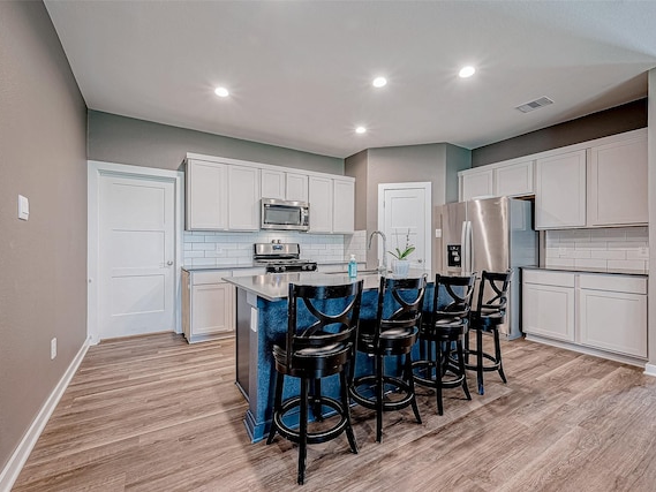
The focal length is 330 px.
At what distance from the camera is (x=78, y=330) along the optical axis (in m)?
3.30

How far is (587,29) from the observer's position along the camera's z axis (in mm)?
2441

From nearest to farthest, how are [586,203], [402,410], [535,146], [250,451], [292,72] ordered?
[250,451], [402,410], [292,72], [586,203], [535,146]

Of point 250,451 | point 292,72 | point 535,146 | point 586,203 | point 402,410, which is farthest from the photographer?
point 535,146

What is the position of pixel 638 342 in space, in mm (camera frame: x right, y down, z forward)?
(3034, 946, 3219)

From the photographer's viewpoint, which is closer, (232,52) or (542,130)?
(232,52)

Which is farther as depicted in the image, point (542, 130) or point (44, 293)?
point (542, 130)

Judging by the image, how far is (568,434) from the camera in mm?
2094

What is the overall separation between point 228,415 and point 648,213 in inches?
165

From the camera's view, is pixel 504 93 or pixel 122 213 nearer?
pixel 504 93

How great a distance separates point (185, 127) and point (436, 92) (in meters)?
3.24

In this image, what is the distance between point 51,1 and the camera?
216 centimetres

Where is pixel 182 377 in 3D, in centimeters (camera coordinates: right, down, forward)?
(-132, 119, 296)

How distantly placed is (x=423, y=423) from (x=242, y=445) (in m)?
1.18

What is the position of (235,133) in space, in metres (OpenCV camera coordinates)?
(-1.31, -1.61, 4.63)

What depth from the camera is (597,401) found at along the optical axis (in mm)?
2535

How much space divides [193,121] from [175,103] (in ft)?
1.78

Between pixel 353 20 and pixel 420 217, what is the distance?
3.27m

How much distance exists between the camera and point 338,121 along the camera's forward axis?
4.22 meters

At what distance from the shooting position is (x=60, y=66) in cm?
263

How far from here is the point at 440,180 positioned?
504 cm

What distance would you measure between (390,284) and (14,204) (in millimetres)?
2118

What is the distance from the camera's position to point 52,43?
239 centimetres
